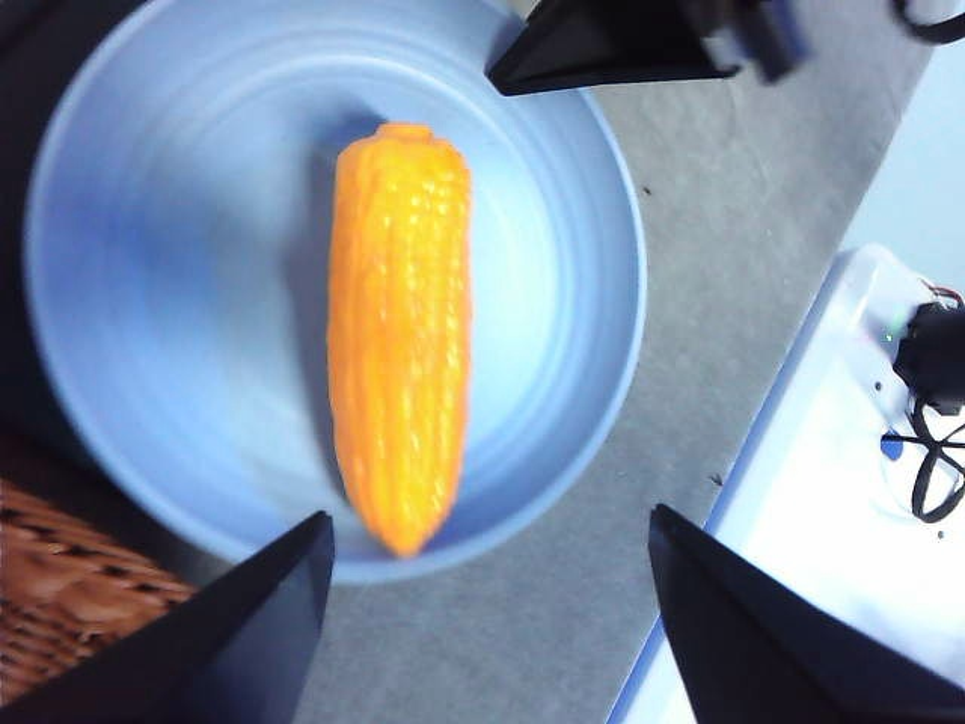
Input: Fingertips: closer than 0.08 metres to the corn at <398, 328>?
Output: no
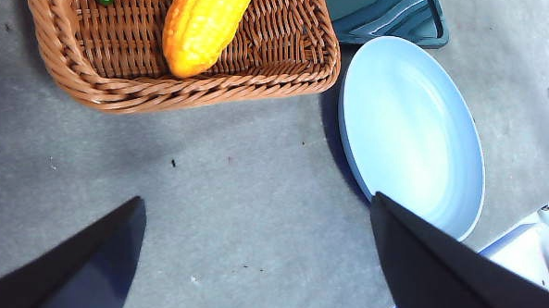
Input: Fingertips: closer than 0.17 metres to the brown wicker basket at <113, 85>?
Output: yes
